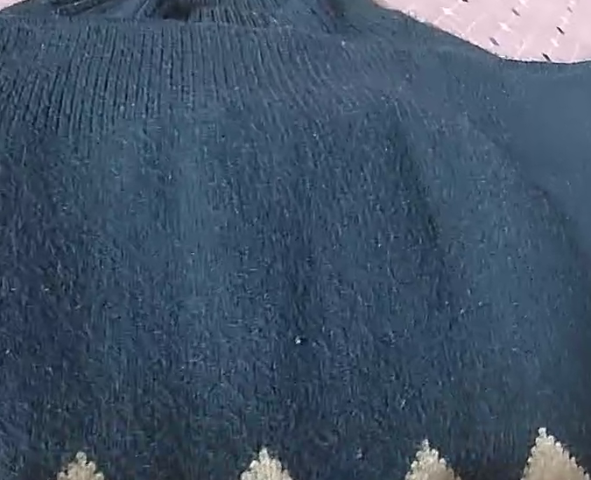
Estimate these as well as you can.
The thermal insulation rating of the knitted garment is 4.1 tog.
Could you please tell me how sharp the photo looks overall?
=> The photo looks somewhat soft, with fine details slightly blurred.
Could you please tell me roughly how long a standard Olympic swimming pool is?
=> 50 metres
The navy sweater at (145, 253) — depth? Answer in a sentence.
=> The camera is separated from the navy sweater at (145, 253) by 147 millimeters.
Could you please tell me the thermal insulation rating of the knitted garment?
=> The knitted garment's thermal insulation rating is 4.1 tog.
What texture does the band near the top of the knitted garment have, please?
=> Vertical ribbing
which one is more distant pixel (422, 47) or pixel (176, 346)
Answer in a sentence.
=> Given pixel (422, 47) and pixel (176, 346), the farther one from the lens is pixel (422, 47).
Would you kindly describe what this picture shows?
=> It shows a close-up of a dark blue knitted sweater with a ribbed section near the top and pale pointed shapes along the bottom, with a light pinkish patterned surface in the upper right corner.
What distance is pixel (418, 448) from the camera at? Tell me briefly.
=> The image puts pixel (418, 448) at a depth of 132 millimeters.
